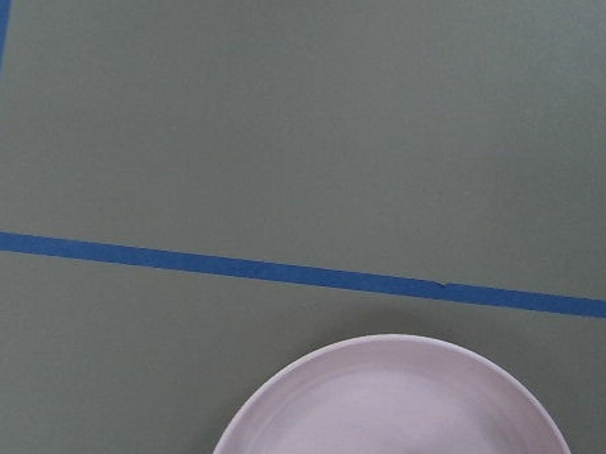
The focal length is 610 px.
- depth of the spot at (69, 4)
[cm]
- 34.5 centimeters
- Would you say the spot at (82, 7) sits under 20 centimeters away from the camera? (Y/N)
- N
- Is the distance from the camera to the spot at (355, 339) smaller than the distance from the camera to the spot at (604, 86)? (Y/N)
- Y
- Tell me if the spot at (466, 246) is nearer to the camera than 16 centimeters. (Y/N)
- N
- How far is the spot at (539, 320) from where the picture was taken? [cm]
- 35.7 centimeters
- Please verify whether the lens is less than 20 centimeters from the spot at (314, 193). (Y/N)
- N
